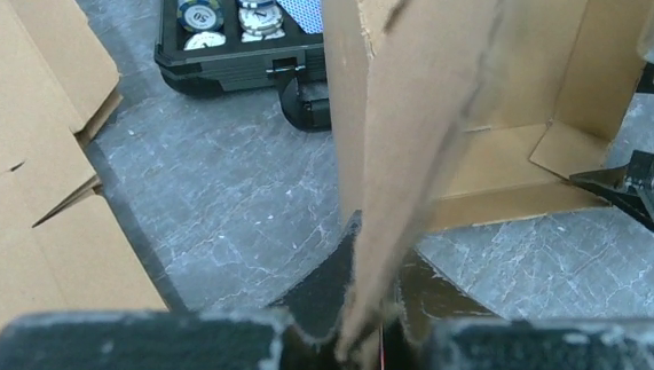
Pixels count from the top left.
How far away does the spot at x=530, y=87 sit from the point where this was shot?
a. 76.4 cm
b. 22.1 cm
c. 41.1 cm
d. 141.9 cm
c

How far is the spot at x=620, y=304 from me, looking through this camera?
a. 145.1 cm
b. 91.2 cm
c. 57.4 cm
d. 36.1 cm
d

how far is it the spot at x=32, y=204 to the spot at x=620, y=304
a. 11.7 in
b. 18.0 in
b

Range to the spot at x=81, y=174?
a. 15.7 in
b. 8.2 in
a

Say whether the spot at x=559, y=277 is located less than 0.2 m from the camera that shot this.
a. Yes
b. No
b

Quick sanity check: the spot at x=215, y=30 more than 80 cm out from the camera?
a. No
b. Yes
a

